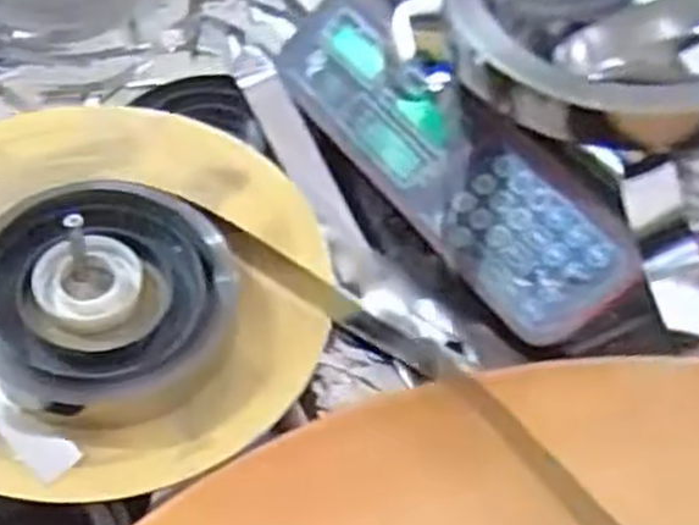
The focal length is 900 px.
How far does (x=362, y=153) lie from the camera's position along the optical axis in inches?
28.95

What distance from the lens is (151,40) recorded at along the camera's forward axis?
1907 mm

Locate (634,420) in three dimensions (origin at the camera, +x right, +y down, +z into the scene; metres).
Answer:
(0.163, 0.098, 0.597)

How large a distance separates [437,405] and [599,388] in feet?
0.34

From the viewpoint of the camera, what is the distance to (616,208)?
0.66 meters

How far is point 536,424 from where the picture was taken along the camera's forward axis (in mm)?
591

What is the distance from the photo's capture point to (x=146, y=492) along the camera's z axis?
0.51 meters

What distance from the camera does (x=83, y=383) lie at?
53.6 cm

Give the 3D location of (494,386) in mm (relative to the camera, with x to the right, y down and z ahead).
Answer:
(83, 77, 588)

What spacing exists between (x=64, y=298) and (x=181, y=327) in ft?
0.27

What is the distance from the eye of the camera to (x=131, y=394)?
0.54 metres

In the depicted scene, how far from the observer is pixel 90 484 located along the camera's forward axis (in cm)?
50.5

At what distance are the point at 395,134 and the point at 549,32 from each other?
120mm

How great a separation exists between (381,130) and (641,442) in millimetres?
291

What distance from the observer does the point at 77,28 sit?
6.087 feet

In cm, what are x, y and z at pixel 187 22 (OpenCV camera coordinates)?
(-34.5, -49.6, 192.1)
